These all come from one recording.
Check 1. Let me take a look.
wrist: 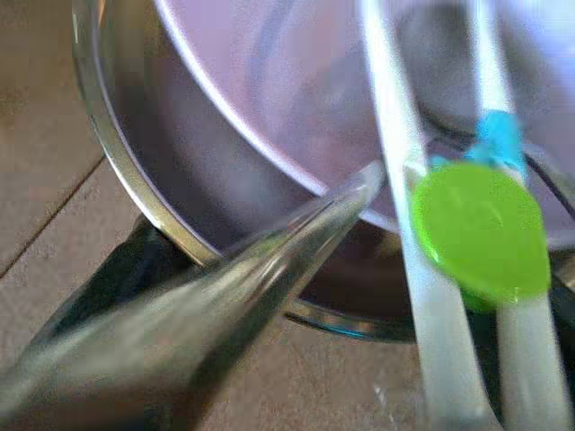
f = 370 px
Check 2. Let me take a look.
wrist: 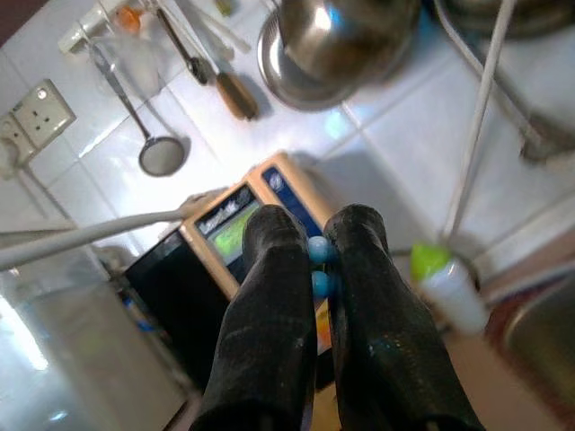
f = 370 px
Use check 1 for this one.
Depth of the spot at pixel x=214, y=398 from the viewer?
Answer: 0.072 m
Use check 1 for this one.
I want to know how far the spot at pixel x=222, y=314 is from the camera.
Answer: 0.073 m
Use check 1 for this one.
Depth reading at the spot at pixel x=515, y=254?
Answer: 0.066 m
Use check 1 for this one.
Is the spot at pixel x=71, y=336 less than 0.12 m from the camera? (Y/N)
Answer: Y
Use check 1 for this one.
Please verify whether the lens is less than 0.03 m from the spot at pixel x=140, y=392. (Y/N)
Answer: N
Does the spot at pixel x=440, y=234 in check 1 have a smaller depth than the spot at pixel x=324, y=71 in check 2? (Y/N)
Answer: Y
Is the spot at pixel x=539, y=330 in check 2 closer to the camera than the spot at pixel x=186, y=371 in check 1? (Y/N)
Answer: N
